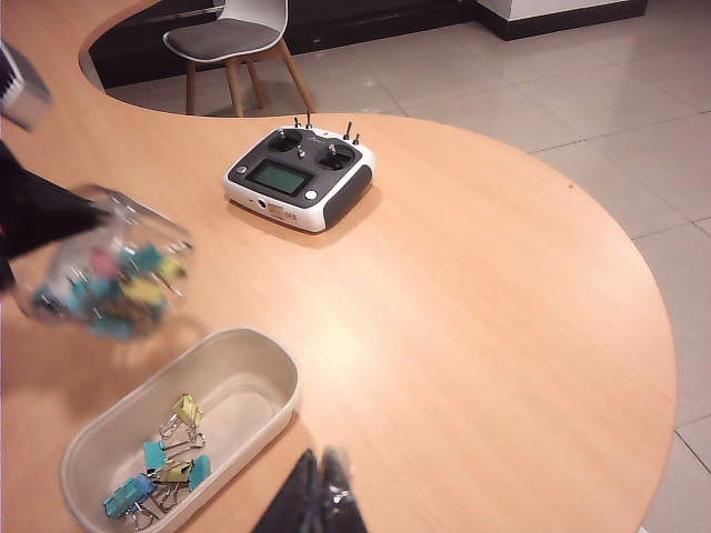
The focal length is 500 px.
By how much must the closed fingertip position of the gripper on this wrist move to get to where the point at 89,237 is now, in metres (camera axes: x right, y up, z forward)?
(-0.176, 0.056, 0.248)

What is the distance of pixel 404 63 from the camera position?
2966mm

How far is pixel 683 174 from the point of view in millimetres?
2000

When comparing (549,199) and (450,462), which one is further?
(549,199)

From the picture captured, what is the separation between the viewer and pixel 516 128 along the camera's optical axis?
2347 millimetres

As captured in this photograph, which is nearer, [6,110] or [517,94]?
[6,110]

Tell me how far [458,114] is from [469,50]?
80.8 centimetres

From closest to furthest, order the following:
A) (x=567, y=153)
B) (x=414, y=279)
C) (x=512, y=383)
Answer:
(x=512, y=383) → (x=414, y=279) → (x=567, y=153)

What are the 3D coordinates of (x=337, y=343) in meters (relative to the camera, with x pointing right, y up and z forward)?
(-0.025, -0.079, 0.503)

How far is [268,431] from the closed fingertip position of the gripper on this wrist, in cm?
31.4

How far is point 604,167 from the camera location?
207.3 centimetres

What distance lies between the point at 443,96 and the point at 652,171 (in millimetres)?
1078

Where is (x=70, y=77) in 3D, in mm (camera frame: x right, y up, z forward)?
(-606, 390, 1054)

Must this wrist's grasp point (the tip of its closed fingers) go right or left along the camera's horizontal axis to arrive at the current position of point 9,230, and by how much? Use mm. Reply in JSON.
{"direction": "left", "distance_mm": 210}

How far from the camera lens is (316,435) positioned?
432 millimetres

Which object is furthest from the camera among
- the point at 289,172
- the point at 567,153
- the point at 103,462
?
the point at 567,153

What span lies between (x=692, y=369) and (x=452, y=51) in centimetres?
234.2

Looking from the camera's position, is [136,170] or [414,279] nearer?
[414,279]

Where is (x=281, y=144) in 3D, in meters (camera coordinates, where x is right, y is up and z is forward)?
(-0.110, 0.164, 0.692)

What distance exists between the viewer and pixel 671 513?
3.598 ft

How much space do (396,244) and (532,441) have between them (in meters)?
0.27

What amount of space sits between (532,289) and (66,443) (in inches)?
18.49

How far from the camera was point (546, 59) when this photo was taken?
9.466ft

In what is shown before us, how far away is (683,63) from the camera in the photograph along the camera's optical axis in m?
2.74

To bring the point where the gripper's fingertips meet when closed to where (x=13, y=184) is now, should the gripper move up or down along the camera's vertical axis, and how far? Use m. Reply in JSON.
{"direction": "up", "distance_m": 0.087}

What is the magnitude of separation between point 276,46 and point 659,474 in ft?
6.95

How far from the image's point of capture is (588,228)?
608 mm
